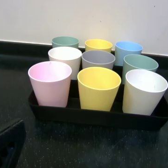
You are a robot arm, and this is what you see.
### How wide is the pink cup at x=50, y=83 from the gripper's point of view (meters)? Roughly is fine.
Maybe 0.07 m.

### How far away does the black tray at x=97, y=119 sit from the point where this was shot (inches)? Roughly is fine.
Somewhere near 11 in.

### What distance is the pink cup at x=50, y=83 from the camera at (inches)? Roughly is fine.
That's 9 in.

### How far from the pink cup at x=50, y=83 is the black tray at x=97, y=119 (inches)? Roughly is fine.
Looks like 4 in.

